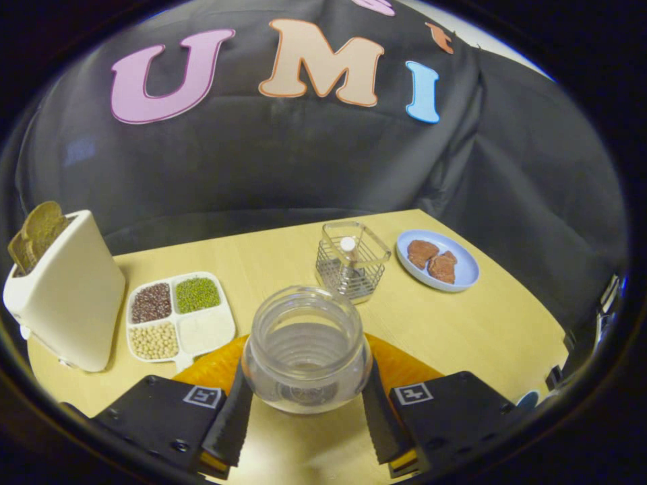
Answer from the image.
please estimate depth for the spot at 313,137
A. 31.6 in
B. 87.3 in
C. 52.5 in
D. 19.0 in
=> D
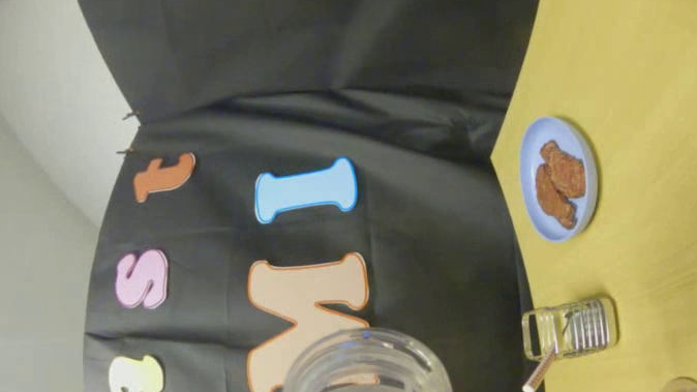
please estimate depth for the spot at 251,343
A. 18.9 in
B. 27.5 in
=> B
